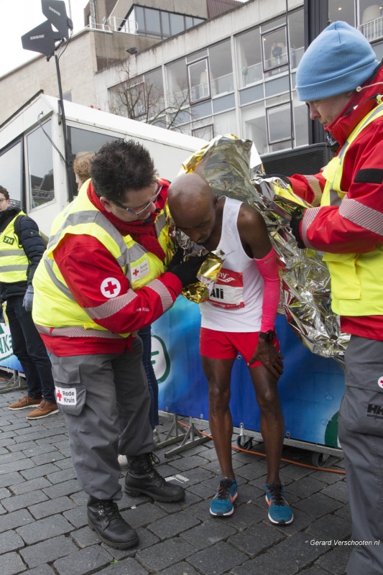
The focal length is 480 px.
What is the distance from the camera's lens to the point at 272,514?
2.39m

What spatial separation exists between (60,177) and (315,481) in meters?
4.35

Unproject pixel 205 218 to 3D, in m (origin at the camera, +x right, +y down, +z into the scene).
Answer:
(0.06, -0.32, 2.23)

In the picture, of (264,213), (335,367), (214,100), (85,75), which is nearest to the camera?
(264,213)

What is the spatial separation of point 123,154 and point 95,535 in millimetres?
1881

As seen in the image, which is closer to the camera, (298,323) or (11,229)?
(298,323)

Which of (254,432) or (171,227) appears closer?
(171,227)

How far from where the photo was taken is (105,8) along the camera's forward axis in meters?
30.6

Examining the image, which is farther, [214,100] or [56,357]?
[214,100]

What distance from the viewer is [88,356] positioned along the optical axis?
242 centimetres

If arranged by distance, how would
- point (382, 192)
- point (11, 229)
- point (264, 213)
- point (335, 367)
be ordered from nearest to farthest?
point (382, 192)
point (264, 213)
point (335, 367)
point (11, 229)

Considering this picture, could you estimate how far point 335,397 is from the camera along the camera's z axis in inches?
110

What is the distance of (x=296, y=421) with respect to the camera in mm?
2951

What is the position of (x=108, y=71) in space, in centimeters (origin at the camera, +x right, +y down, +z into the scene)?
(-446, -1166, 2602)

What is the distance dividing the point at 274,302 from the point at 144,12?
32.3 meters

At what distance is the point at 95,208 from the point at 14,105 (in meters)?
32.0

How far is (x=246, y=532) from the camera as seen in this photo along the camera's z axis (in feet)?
7.67

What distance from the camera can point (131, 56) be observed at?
26.4m

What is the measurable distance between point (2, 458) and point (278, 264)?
99.8 inches

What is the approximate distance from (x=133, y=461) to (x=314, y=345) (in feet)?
4.25

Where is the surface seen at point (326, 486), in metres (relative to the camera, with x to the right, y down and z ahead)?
(0.77, 1.14, 2.75)

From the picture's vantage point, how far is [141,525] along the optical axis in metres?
2.51

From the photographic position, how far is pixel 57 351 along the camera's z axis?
2.47m
